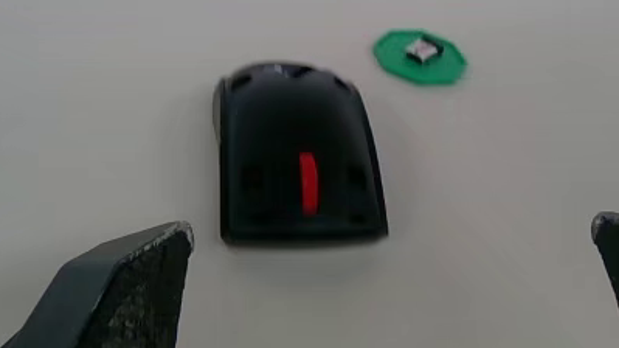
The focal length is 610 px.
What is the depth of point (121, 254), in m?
0.078
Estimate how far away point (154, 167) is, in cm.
21.7
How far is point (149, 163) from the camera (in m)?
0.218
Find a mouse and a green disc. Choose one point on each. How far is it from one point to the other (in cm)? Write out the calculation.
Mouse: pixel (300, 176), depth ≈ 20.7 cm
Green disc: pixel (446, 64), depth ≈ 29.7 cm
Gap in the image plane ≈ 8.6 cm
Depth gap = 29.7 − 20.7 = 9.0 cm
Total distance = √(gap in the image plane² + depth gap²) = √(8.6² + 9.0²) = 12.4 cm
